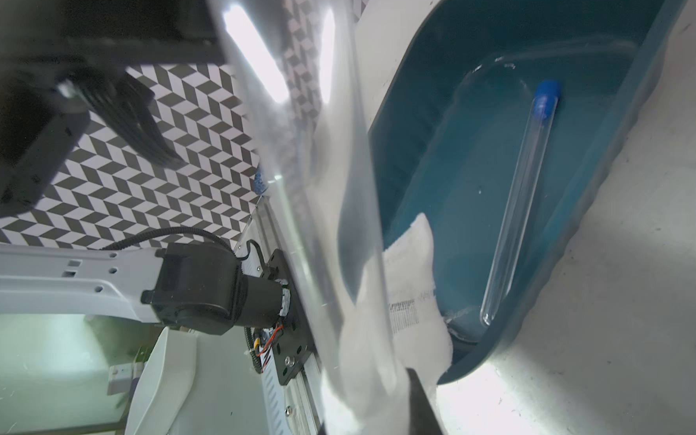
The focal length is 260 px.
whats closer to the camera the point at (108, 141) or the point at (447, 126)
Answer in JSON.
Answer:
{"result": "point at (447, 126)"}
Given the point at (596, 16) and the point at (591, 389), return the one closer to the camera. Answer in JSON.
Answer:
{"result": "point at (591, 389)"}
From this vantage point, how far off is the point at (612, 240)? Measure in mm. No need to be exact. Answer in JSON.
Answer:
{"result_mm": 135}
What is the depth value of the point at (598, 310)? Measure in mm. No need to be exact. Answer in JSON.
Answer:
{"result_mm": 129}
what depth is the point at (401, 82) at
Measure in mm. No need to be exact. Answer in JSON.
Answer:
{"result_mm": 216}
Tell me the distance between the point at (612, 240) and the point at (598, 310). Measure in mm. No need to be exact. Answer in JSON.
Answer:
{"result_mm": 37}
